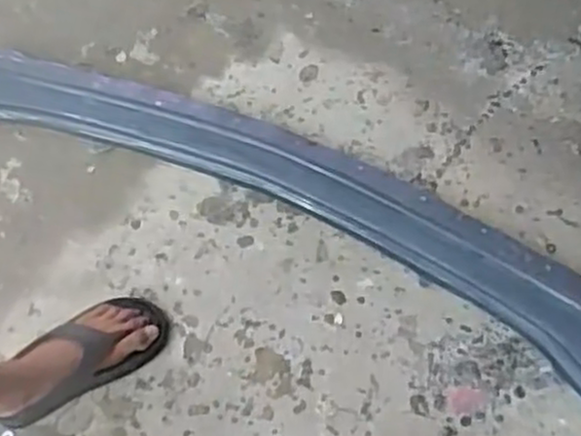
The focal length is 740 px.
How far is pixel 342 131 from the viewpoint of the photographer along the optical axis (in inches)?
50.25

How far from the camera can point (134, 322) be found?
3.797 feet

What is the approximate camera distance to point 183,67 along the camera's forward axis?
1383 mm

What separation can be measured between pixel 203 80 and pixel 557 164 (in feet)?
2.11

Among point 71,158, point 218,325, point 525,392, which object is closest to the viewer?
point 525,392

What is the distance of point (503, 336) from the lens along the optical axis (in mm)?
1087

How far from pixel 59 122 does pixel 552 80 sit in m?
0.87

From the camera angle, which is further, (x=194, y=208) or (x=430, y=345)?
(x=194, y=208)

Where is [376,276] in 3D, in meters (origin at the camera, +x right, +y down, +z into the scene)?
(0.135, 0.090, 1.160)

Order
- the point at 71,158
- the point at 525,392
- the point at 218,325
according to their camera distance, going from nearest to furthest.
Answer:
the point at 525,392 → the point at 218,325 → the point at 71,158

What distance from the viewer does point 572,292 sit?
1049mm

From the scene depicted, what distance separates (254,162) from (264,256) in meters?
0.16

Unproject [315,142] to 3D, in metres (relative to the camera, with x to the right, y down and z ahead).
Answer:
(0.044, -0.129, 1.253)

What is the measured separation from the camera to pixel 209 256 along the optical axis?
1216 millimetres

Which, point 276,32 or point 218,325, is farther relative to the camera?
point 276,32

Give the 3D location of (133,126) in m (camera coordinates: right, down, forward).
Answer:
(-0.268, -0.161, 1.296)

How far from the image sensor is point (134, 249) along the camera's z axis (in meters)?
1.25

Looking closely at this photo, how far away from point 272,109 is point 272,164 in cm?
12.8

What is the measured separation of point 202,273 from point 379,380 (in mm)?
324

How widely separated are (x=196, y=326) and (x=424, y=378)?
13.95 inches

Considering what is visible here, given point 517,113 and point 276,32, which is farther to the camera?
point 276,32

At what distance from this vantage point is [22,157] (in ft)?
4.47

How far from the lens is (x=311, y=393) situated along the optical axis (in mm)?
1104
